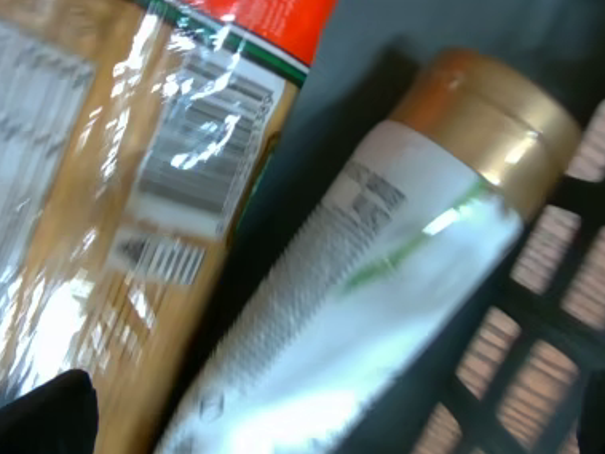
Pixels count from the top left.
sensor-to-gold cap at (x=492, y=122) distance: 12cm
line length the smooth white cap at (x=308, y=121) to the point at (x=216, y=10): no smooth white cap in view
